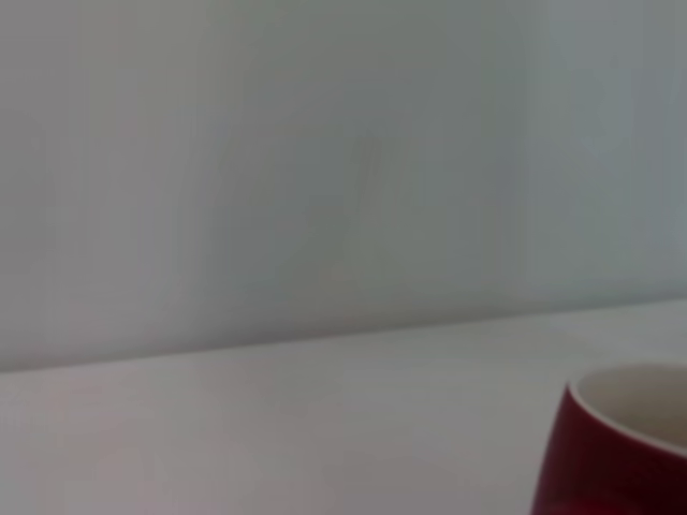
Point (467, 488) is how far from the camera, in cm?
About 33.5 cm from the camera.
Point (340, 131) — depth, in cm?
About 48.4 cm.
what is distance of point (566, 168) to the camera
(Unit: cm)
I'd say 60.4 cm.
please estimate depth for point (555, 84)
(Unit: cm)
Close to 57.0 cm.
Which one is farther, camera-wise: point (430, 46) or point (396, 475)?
It's point (430, 46).
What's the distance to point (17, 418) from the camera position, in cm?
Close to 40.1 cm.
